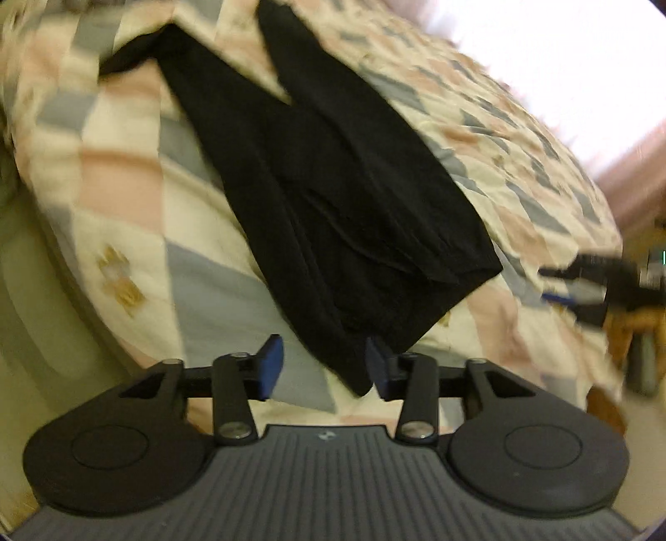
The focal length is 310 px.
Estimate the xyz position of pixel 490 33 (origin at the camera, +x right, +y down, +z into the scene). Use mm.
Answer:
(958, -1373, 1241)

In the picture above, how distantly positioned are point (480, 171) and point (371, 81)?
0.269 metres

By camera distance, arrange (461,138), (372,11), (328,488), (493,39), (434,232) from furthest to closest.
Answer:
(493,39) → (372,11) → (461,138) → (434,232) → (328,488)

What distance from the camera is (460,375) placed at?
93 mm

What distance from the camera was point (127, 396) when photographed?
7.2 cm

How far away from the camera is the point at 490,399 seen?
0.068 meters

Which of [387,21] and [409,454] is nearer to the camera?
[409,454]

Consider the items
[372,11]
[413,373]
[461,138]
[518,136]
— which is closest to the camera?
[413,373]

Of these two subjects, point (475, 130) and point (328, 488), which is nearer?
point (328, 488)

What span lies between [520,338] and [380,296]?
22.8 centimetres

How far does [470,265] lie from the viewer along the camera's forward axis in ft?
1.160

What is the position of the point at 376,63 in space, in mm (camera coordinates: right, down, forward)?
(110, -455, 577)

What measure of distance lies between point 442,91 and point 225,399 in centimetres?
76.9

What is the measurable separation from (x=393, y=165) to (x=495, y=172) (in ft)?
0.978

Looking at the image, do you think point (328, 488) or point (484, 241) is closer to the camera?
point (328, 488)

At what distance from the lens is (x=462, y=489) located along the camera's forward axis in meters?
0.042

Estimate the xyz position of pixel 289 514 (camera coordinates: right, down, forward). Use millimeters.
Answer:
(-6, 40, 39)

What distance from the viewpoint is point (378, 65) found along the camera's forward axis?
0.574 meters

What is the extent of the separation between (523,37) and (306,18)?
1.463 m

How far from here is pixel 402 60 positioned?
2.086 ft

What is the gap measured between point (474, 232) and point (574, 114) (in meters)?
1.753

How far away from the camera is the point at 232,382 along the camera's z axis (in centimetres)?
8.3

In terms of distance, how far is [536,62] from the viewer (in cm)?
118.4
